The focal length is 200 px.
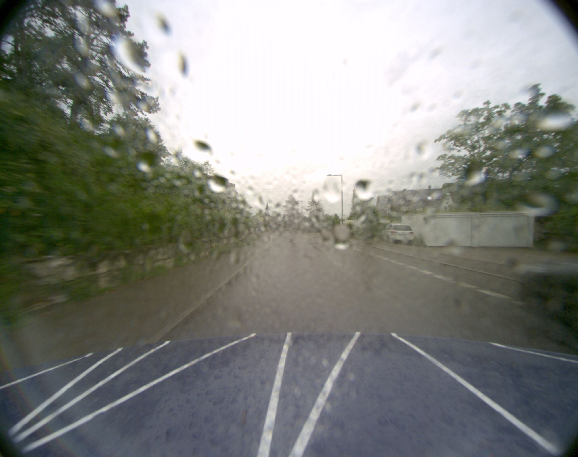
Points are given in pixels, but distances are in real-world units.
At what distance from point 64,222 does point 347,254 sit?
11337 mm

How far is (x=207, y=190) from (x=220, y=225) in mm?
11431

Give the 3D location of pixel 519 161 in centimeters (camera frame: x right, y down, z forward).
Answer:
(1705, -513, 1508)

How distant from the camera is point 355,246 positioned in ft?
52.5

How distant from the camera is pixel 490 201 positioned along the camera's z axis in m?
19.1

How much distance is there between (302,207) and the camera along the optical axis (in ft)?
170

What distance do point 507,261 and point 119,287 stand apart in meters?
13.1

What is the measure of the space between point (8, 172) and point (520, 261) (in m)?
16.3

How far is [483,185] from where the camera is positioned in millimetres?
18113

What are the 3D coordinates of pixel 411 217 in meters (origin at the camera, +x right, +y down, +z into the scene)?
(10.52, -1.12, 17.60)

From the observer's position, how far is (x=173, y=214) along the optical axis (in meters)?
7.87

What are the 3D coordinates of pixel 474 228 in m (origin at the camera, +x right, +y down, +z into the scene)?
(12.55, -0.16, 13.79)

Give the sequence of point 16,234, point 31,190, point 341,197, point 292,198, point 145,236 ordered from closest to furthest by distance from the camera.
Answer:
point 16,234 → point 31,190 → point 145,236 → point 341,197 → point 292,198

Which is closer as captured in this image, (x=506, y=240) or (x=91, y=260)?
(x=91, y=260)

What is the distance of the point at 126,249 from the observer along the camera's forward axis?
639 cm

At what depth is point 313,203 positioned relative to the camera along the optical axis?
2019 inches

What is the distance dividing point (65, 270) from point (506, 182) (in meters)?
26.3

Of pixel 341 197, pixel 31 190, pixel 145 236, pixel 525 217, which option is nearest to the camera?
pixel 31 190

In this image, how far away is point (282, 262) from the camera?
33.1ft

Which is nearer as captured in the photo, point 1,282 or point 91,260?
point 1,282

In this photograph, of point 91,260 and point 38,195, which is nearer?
point 91,260

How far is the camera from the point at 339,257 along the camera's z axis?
416 inches

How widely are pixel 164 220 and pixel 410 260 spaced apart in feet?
33.5
